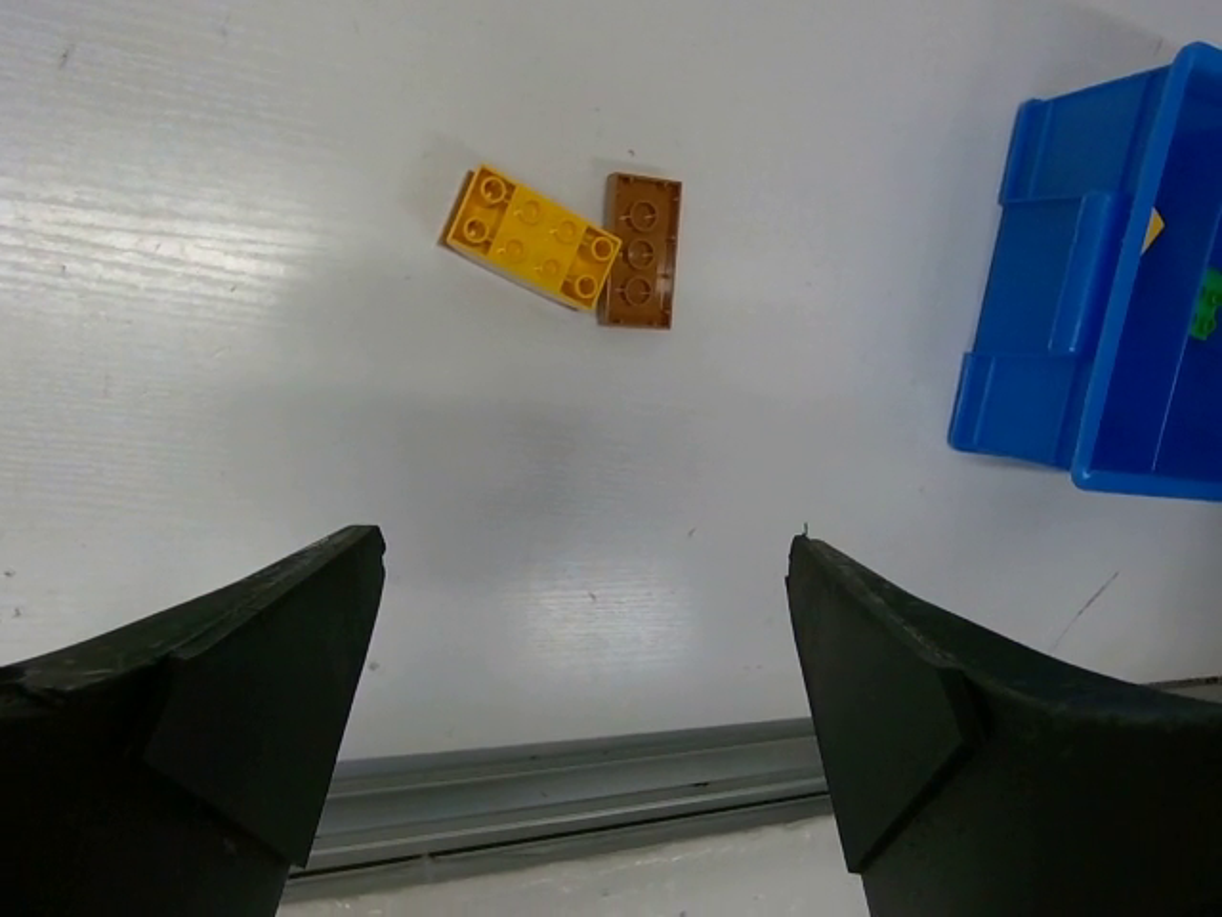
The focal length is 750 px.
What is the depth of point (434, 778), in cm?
35.2
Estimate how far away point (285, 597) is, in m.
0.107
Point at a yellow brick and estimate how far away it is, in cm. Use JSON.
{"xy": [506, 228], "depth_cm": 28.3}
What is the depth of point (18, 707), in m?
0.061
